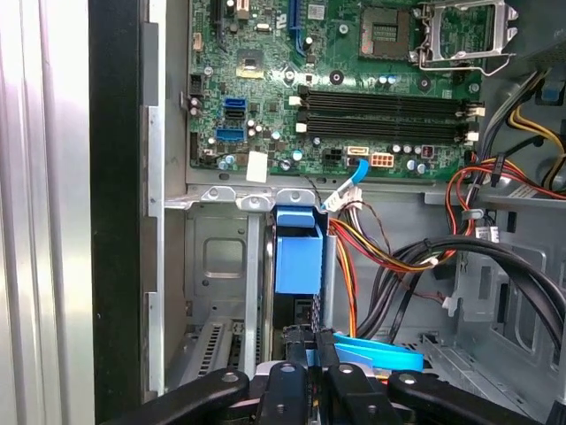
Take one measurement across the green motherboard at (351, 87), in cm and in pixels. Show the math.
Real size ≈ 24.6 cm
Edges: (189, 84), (479, 91)
Size in pixels = sqrt((479 - 189)^2 + (91 - 84)^2) = 290 px
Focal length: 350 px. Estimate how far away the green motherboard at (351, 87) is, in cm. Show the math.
Distance from the camera = focal length * real size / size in pixels = 350 * 24.6 / 290 = 29.7 cm
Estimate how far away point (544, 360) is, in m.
0.22
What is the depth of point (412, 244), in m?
0.28
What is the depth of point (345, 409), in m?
0.09
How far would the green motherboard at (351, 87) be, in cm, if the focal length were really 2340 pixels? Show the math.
Distance from the camera = focal length * real size / size in pixels = 2340 * 24.6 / 290 = 198.5 cm
